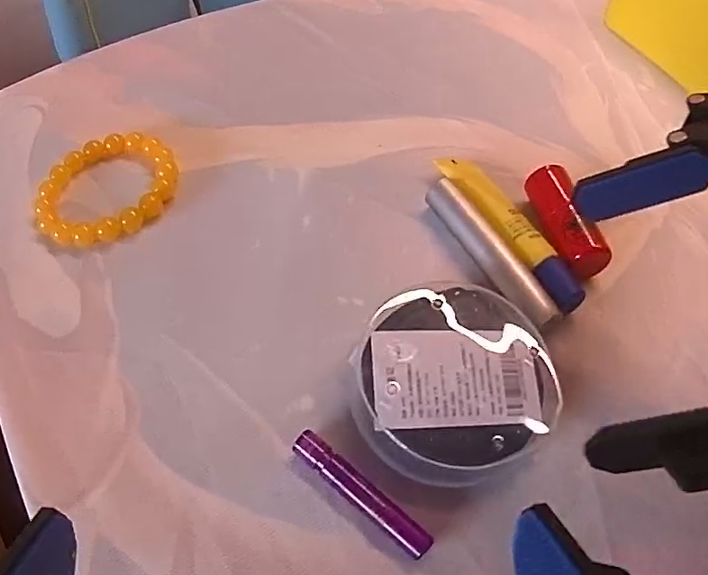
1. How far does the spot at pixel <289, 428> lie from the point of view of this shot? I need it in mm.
195 mm
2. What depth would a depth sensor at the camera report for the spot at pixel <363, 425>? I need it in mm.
187 mm
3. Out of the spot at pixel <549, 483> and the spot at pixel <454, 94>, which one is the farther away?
The spot at pixel <454, 94>
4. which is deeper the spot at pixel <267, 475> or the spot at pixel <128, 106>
The spot at pixel <128, 106>
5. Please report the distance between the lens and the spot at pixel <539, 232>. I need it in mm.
263 mm
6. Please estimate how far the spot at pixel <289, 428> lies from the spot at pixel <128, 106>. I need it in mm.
219 mm
